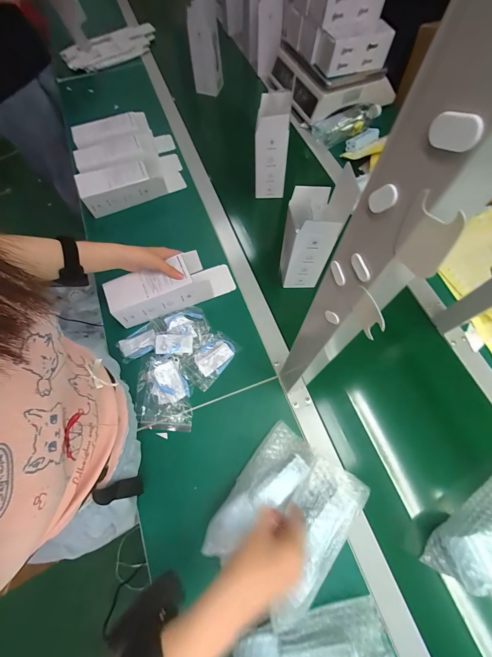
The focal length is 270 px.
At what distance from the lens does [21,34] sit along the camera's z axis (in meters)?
0.78

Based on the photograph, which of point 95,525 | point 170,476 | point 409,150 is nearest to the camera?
point 409,150

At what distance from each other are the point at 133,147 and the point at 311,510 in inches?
33.06

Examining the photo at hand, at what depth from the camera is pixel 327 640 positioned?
351 mm

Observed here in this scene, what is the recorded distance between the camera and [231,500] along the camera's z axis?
0.40 m

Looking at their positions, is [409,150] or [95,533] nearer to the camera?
[409,150]

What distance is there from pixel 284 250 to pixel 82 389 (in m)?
0.41

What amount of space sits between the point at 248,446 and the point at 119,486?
21.9cm

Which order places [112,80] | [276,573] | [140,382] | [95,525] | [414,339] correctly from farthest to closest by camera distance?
[112,80] > [414,339] > [140,382] > [95,525] > [276,573]

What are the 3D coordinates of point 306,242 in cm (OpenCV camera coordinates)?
(10.6, -15.0, 47.6)

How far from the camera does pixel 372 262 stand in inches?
6.17

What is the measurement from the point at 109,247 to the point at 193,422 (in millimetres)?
342

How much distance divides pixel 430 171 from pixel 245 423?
0.48 m

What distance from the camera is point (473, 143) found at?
88mm

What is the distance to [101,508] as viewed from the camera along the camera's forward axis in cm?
34.9

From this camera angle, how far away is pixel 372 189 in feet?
0.44

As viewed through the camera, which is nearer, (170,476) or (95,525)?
(95,525)

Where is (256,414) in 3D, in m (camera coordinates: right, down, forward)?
(0.019, 0.163, 0.515)

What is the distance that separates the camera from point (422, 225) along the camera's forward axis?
11.6cm

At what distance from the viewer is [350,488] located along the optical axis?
15.53 inches

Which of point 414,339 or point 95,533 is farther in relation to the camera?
point 414,339

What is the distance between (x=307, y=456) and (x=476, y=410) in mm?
372

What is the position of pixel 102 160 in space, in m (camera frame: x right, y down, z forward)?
(-0.348, -0.407, 0.658)
